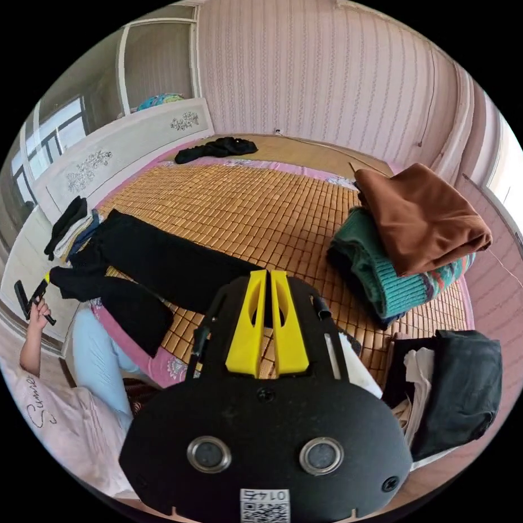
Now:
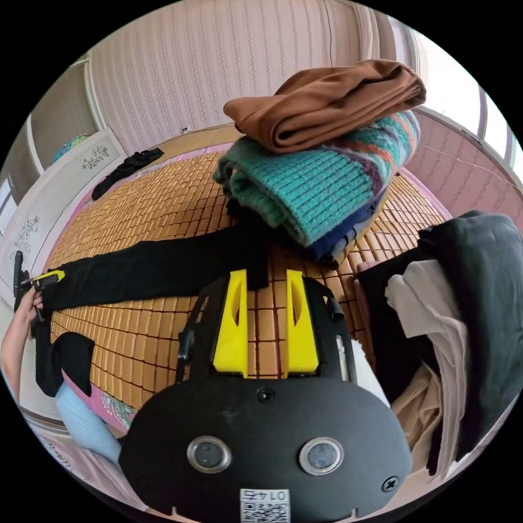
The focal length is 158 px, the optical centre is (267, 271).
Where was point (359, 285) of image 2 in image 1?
[393, 346]
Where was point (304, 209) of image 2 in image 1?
[391, 304]
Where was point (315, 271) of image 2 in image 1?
[371, 326]
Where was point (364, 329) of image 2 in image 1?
[384, 370]
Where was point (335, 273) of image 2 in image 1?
[381, 331]
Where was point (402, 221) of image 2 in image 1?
[434, 308]
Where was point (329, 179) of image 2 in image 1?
[408, 291]
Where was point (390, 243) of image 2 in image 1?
[418, 323]
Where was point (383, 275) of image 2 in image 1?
[408, 347]
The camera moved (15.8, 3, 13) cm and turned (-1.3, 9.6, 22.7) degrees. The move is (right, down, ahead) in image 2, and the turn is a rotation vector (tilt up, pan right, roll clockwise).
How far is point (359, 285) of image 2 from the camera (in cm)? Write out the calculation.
Match in image 1: (393, 346)
Lens distortion: too large to triangulate
Depth ≈ 19.6 cm
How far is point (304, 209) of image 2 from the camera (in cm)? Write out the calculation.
Match in image 1: (391, 304)
Lens distortion: too large to triangulate
Depth ≈ 14.7 cm
